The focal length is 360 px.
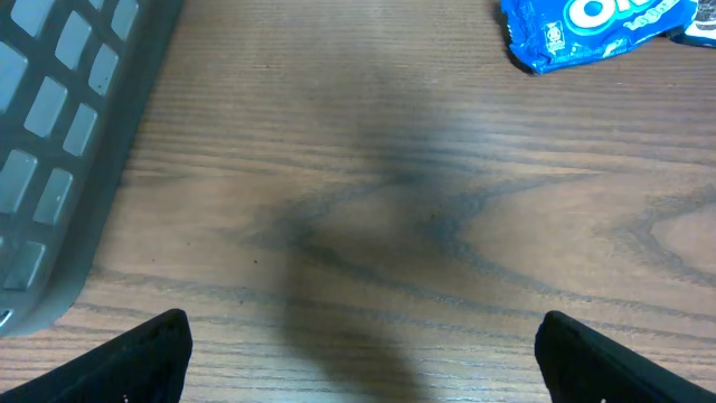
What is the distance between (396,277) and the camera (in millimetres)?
207

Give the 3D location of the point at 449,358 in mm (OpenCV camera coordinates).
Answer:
(47, 84, 194)

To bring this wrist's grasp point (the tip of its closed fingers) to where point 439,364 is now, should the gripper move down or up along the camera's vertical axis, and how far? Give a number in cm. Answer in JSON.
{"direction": "down", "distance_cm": 5.3}

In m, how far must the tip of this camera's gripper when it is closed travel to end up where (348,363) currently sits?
0.114

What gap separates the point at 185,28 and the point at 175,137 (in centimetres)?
8.7

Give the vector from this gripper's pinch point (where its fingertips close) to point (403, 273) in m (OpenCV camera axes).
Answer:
(0.025, 0.007, 0.112)

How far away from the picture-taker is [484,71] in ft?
0.784

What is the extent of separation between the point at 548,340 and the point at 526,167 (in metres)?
0.151

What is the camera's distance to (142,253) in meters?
0.218

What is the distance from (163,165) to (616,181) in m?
0.281

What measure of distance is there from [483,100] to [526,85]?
3.0cm

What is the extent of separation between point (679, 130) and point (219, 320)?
0.979 ft

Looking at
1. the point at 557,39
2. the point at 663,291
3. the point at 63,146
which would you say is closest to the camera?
the point at 63,146

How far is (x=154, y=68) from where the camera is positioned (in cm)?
24.9

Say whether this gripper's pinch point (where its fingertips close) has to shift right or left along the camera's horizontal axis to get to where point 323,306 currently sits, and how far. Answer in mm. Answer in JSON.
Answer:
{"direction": "left", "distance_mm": 20}

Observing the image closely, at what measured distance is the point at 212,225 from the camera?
0.221m

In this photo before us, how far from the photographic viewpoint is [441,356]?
0.194 meters

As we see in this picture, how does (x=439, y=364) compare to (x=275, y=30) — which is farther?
(x=275, y=30)

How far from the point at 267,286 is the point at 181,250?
0.058 m

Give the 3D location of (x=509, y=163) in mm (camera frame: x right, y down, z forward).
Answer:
(91, -23, 221)

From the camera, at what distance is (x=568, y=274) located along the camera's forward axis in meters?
0.202

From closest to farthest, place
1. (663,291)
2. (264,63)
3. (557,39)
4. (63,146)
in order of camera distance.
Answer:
(63,146) → (663,291) → (557,39) → (264,63)

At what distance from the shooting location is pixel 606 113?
0.227m

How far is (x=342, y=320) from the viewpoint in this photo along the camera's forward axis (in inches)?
7.96

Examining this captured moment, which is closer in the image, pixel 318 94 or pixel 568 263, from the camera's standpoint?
pixel 568 263

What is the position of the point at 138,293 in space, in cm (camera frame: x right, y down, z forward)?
(-13.1, 5.4, 21.2)
